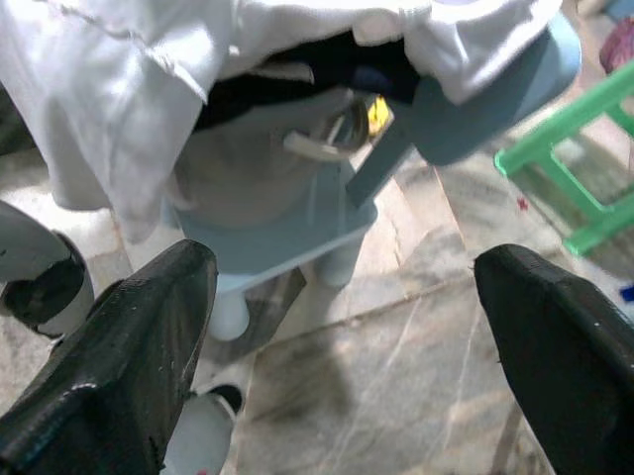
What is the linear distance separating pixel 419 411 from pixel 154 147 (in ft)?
2.415

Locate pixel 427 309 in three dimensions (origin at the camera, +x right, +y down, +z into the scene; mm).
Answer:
(243, 163, 868)

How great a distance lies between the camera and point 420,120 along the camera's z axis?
39.2cm

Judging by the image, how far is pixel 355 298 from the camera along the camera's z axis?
0.849m

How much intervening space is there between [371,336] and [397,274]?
0.150 m

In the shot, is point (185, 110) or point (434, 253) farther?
point (434, 253)

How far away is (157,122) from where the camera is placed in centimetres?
23.8

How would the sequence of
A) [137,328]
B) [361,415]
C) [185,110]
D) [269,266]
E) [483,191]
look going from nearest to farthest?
[137,328] → [185,110] → [269,266] → [361,415] → [483,191]

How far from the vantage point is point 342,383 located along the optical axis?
2.566ft

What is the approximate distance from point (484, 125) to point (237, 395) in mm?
621

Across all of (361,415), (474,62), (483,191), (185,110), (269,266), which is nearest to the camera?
(185,110)

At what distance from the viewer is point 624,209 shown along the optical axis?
85.2 cm

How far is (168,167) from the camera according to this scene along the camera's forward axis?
275 mm

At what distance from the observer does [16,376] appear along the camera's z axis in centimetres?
69.9

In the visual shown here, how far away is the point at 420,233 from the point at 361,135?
0.594m

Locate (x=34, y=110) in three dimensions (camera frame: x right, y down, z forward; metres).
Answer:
(-0.169, -0.075, 0.243)

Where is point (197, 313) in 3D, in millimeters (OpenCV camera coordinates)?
(-26, 18, 89)

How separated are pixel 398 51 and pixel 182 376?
288mm

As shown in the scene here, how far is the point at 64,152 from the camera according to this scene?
0.268 metres

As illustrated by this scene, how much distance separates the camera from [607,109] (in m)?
0.813

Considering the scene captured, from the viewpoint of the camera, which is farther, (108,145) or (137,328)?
(108,145)

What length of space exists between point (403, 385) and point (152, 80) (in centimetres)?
74.8

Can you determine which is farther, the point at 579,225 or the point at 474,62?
the point at 579,225
